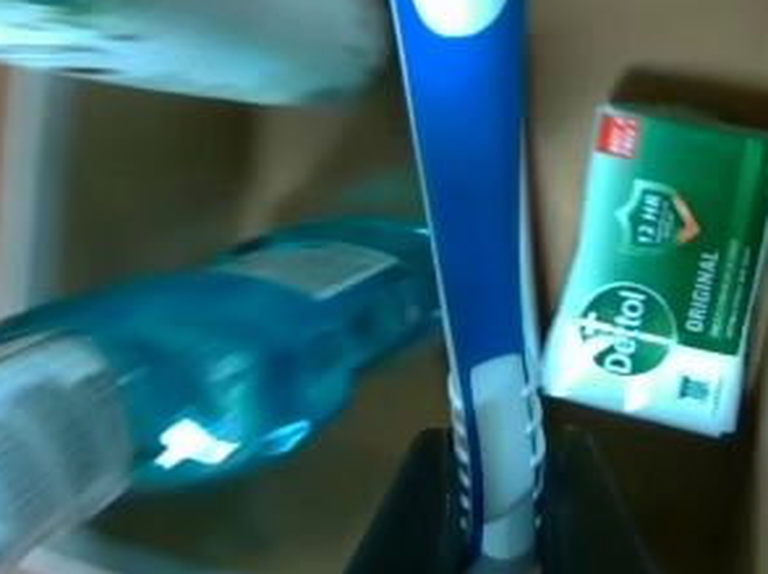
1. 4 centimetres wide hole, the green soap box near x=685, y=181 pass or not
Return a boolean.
False
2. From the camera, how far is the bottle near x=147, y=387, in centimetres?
Roughly 14.7 centimetres.
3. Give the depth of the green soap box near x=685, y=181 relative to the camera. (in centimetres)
About 23.3 centimetres.
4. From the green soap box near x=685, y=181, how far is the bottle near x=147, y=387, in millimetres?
145 millimetres or so.
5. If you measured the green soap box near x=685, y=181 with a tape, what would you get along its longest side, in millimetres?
Looks like 85 millimetres.
